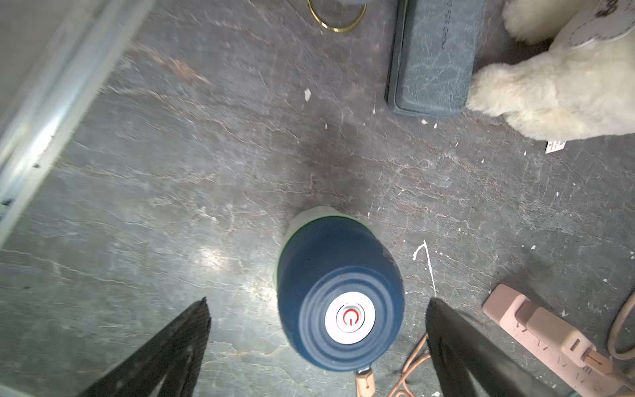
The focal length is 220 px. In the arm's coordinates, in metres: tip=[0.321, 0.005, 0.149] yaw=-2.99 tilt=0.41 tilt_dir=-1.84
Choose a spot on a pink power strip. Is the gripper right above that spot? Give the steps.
Pink power strip: pixel (559, 345)
Spot straight below the gripper: (307, 279)
Offset right in the image ≈ 0.252 m
Offset up in the image ≈ -0.103 m
Image right, in the arm's axes = (cos(yaw), sin(yaw)) = (cos(-2.99), sin(-2.99)) = (-0.989, -0.151)
Image up, in the arm's axes = (-sin(yaw), cos(yaw)) = (0.151, -0.989)
Move = offset right × image right + offset up × image up = 0.252 × (-0.989, -0.151) + (-0.103) × (0.151, -0.989) = (-0.265, 0.064) m
Target = tip + move = (0.321, 0.005) + (-0.265, 0.064) = (0.056, 0.069) m
Length of the move = √((-0.265)² + 0.064²) = 0.273 m
Lined up (within 0.02 m)? 0.273 ≥ 0.02, so no
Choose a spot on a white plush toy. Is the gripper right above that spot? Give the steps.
White plush toy: pixel (563, 95)
Spot straight below the gripper: (307, 279)
Offset right in the image ≈ 0.228 m
Offset up in the image ≈ 0.116 m
Image right, in the arm's axes = (cos(yaw), sin(yaw)) = (cos(-2.99), sin(-2.99)) = (-0.989, -0.151)
Image up, in the arm's axes = (-sin(yaw), cos(yaw)) = (0.151, -0.989)
Move = offset right × image right + offset up × image up = 0.228 × (-0.989, -0.151) + 0.116 × (0.151, -0.989) = (-0.208, -0.149) m
Target = tip + move = (0.321, 0.005) + (-0.208, -0.149) = (0.113, -0.144) m
Length of the move = √((-0.208)² + (-0.149)²) = 0.256 m
Lined up (within 0.02 m)? 0.256 ≥ 0.02, so no
